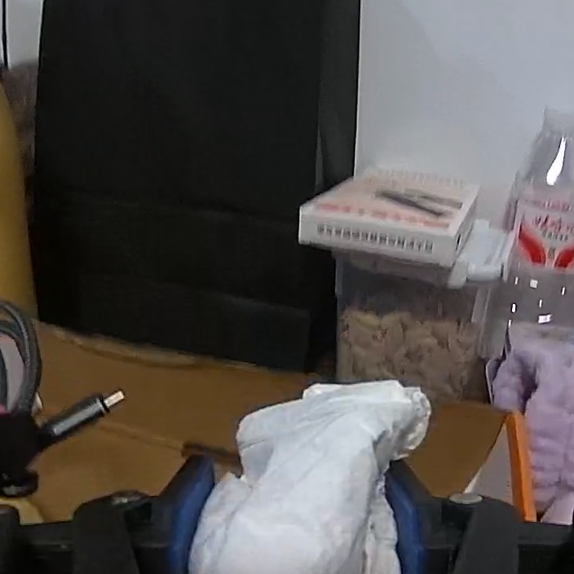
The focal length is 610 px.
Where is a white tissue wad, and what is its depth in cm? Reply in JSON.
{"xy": [293, 550], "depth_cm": 9.5}
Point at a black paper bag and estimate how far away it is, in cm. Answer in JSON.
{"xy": [197, 79], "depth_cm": 40.1}
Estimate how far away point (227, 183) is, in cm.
42.1
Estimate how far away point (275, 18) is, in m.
0.36
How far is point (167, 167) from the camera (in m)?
0.43
